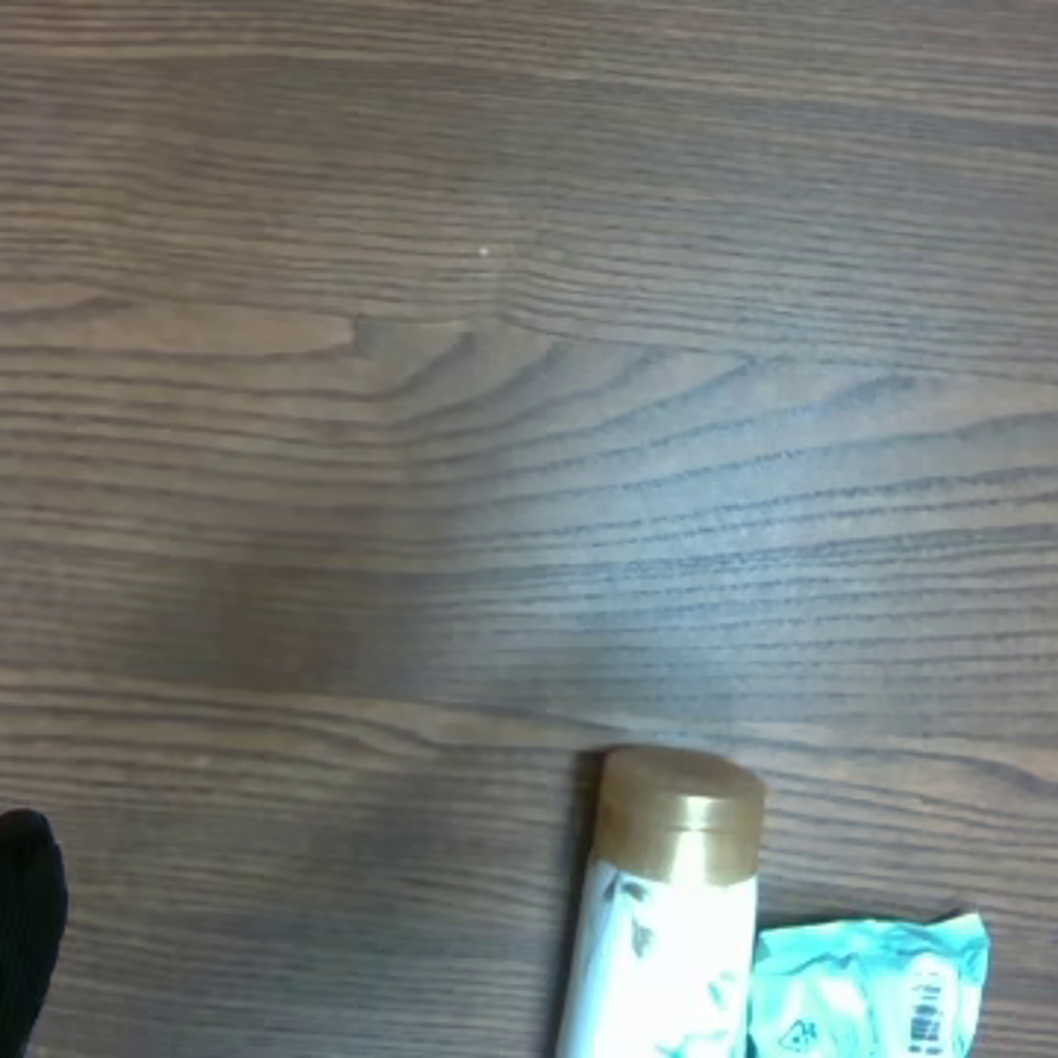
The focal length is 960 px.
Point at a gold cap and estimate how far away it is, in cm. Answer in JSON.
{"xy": [680, 803], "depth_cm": 26.0}
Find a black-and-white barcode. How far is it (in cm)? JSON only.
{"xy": [930, 1015], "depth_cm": 28.5}
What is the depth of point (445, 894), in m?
0.301
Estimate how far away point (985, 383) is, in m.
0.318
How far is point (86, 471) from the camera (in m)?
0.305
